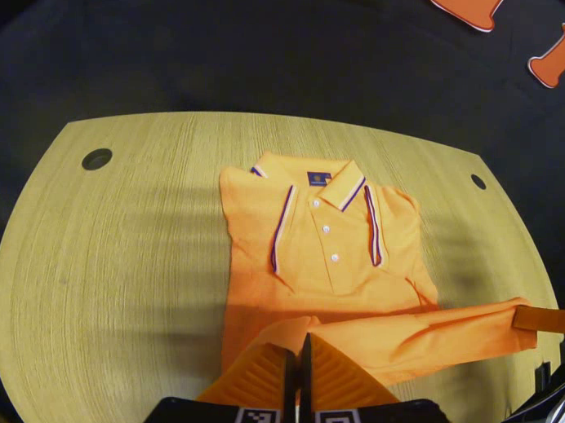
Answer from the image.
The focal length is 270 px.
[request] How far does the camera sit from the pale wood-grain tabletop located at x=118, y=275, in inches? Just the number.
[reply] 10.1
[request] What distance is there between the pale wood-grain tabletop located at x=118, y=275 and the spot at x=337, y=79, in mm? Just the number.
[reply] 505
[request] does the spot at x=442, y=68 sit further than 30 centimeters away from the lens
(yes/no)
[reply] Yes.
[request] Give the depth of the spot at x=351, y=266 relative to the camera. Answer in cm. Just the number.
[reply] 31.8
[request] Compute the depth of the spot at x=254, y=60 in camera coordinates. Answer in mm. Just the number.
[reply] 385
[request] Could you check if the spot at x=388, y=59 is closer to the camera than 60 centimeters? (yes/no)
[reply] Yes.
